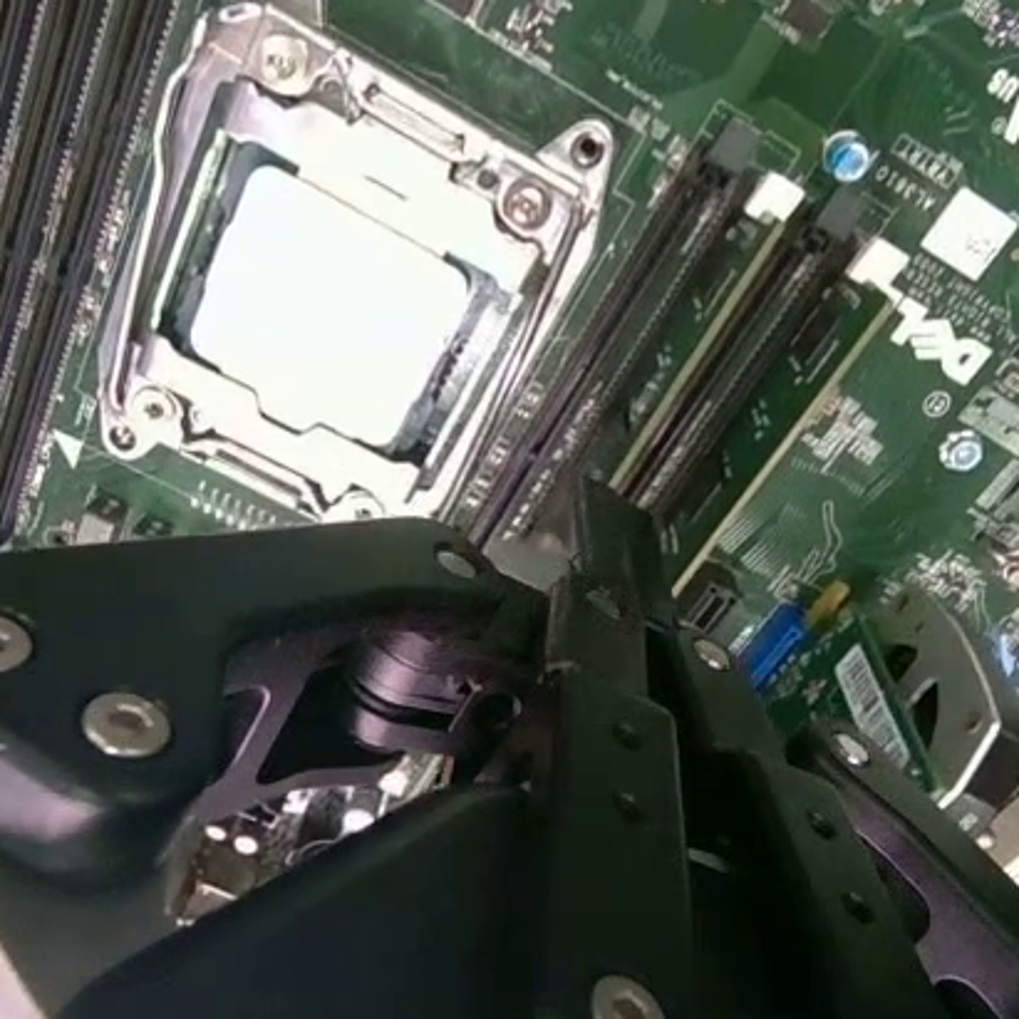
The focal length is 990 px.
If the processor socket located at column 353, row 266 were dragged vertically to the bottom of the photo, would the bottom-left quarter contain it?
[1] no
[2] yes
-> 2
Turn this picture through a full turn: is the motherboard located at column 926, row 298 then on the right or left of it?
[1] right
[2] left
-> 1
